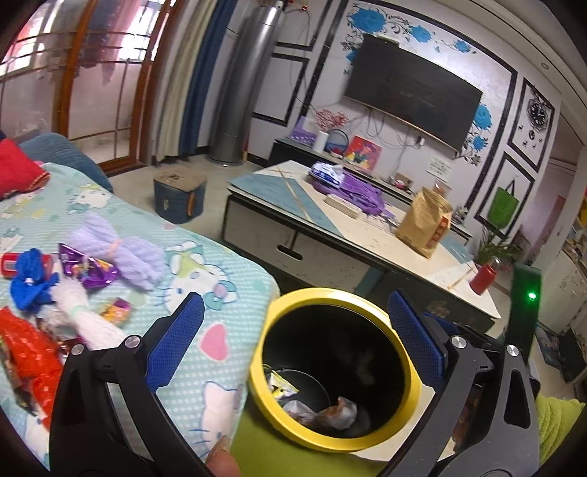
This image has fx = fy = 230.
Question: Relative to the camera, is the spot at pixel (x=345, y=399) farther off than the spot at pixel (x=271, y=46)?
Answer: No

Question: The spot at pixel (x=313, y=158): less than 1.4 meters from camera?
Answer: No

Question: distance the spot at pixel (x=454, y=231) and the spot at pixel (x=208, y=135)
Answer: ~2.67 meters

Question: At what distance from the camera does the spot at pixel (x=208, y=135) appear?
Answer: ~2.23 meters

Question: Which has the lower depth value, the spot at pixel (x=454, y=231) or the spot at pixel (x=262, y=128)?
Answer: The spot at pixel (x=454, y=231)

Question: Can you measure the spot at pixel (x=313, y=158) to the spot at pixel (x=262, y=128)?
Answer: ~0.87 meters

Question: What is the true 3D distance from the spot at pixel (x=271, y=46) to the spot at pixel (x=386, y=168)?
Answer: ~1.71 meters

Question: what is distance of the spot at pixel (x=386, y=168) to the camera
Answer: ~2.02 meters

